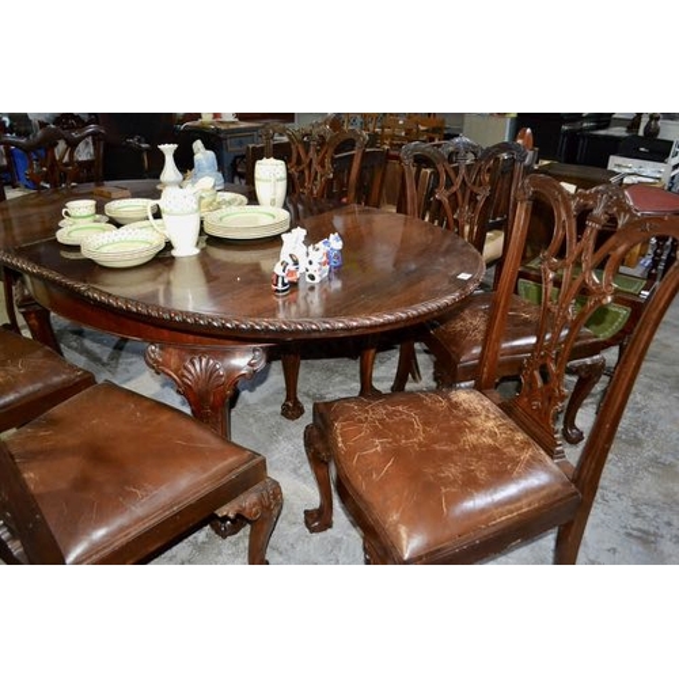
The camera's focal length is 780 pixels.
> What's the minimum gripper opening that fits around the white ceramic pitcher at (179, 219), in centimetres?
12.1
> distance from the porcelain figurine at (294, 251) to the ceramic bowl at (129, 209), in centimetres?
70.8
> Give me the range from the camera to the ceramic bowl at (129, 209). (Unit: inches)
90.9
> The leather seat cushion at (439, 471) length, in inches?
23.4
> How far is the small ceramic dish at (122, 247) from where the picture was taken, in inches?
77.3
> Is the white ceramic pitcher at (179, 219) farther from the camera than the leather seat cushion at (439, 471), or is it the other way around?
white ceramic pitcher
